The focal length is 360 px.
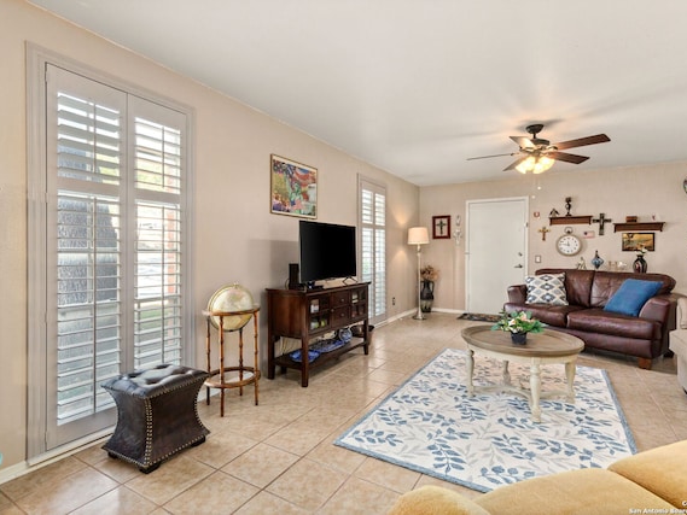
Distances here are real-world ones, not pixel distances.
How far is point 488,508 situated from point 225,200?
2.80m

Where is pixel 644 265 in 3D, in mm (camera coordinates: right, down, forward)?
(4454, 125, 5241)

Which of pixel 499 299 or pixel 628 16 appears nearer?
pixel 628 16

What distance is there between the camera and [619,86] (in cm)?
282

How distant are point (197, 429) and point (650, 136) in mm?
5357

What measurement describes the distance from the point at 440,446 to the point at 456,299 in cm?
496

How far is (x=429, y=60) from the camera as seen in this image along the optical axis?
251cm

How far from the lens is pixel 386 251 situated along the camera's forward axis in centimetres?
592

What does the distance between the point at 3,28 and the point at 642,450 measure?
4.32 metres

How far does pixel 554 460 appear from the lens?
2061mm

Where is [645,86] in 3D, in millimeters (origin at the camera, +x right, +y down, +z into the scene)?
(2398, -1361, 2810)

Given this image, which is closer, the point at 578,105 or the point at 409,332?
the point at 578,105

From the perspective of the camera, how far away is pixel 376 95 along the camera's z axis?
10.1 feet

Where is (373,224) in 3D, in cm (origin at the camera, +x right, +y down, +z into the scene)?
(47, -50, 549)

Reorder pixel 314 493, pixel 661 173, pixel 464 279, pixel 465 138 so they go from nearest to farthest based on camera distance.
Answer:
pixel 314 493 < pixel 465 138 < pixel 661 173 < pixel 464 279

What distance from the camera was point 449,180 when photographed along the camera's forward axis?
21.5 feet

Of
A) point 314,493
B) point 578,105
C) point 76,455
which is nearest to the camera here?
point 314,493

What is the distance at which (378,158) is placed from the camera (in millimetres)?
5140

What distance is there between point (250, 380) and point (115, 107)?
2.11m

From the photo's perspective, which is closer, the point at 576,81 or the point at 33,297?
the point at 33,297

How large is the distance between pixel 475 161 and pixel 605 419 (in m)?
3.66

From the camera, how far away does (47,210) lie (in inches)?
80.1

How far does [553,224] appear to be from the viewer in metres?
6.01
